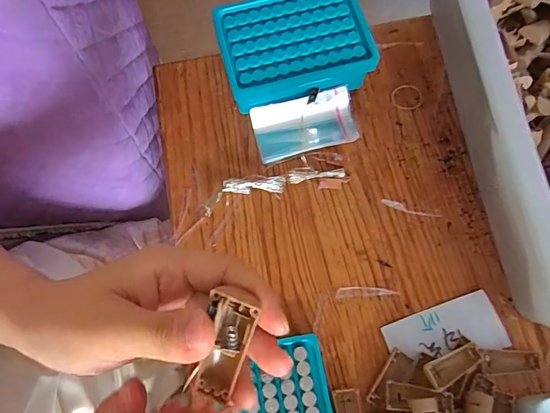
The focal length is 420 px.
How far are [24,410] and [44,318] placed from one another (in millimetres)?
144

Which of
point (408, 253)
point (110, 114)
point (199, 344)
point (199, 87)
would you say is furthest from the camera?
point (199, 87)

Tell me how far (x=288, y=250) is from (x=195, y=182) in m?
0.114

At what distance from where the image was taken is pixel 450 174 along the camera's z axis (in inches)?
16.44

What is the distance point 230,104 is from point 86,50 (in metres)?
0.167

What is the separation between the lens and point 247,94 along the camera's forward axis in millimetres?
363

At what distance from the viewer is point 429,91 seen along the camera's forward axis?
17.33 inches

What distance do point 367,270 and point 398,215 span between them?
6.1cm

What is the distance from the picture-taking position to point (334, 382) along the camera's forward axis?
368mm

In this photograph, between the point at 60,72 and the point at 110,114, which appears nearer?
the point at 60,72

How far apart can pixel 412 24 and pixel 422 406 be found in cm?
37.2

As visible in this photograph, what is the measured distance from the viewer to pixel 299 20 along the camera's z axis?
14.68 inches

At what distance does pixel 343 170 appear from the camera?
0.413 meters

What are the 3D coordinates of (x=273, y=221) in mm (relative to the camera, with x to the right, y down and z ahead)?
(-2, 14, 409)

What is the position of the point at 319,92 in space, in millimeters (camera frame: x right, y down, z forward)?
(44, -113, 413)

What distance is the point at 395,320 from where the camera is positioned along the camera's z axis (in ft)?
1.255

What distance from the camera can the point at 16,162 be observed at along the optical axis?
0.354 metres

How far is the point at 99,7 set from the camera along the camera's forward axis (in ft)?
1.088

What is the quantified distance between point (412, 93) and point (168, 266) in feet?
1.145

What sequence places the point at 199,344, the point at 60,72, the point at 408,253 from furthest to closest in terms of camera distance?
1. the point at 408,253
2. the point at 60,72
3. the point at 199,344

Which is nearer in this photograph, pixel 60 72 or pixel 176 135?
pixel 60 72

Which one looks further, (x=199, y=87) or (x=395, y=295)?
(x=199, y=87)

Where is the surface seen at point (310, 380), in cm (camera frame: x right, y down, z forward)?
(2.9, 14.4, 35.7)
